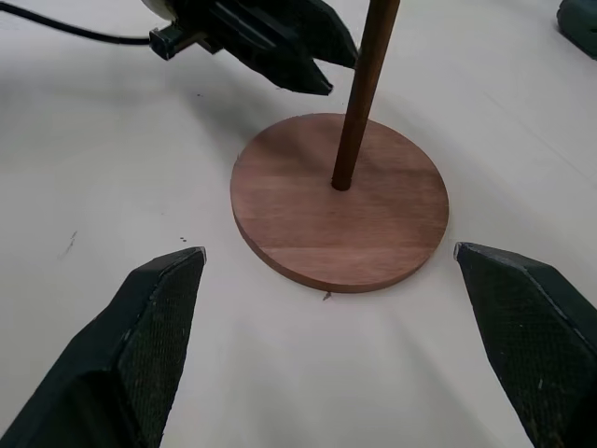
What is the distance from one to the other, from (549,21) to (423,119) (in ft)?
0.911

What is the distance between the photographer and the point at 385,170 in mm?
248

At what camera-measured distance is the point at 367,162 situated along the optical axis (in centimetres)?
25.1

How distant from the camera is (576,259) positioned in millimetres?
230

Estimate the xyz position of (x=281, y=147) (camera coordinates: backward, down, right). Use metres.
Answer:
(-0.252, -0.052, -0.009)

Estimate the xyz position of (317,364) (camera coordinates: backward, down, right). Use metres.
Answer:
(-0.180, 0.069, 0.011)

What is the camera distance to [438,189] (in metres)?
0.244

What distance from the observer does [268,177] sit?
0.236 metres

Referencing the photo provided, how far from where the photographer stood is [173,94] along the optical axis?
0.950 feet

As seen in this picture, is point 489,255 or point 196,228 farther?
point 196,228

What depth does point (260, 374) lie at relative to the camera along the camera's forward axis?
17.4 centimetres

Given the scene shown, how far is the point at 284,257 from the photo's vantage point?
20.5 cm

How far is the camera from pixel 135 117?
27.2 cm

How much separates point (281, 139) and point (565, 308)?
8.41 inches

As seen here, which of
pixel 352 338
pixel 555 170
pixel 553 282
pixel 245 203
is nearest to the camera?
pixel 553 282

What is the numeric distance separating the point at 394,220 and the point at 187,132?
159 mm

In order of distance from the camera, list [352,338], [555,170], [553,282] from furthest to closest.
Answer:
[555,170], [352,338], [553,282]

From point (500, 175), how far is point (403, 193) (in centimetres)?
8.6

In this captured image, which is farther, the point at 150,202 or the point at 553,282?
the point at 150,202

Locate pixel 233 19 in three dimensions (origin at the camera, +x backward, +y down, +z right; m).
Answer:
(-0.181, -0.102, -0.030)

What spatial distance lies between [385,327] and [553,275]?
13.0 cm

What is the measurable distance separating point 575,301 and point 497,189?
21.7 centimetres
